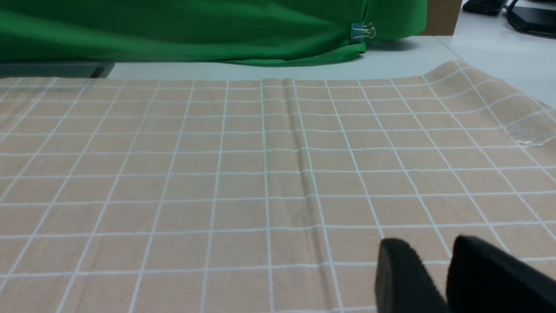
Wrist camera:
(1) is the camera less than 17 cm away from pixel 366,182
Return a boolean.
Solution: False
(2) So how far away from us is pixel 257,209 in this picture? Measure in cm. No need to be exact.
Solution: 32
(3) How far does pixel 21,125 lie from the point of view of this shot? Measure in cm. No need to be exact.
Solution: 41
(4) Is pixel 433,58 more remote from the camera than pixel 390,207? Return a boolean.
Solution: True
(5) For this image, determine the depth of pixel 218,247. Measure in cm. No need to be exact.
Solution: 28
(6) Report the point-to-point distance between pixel 433,58 and pixel 21,125. Measure in cm. No need to be exact.
Solution: 50
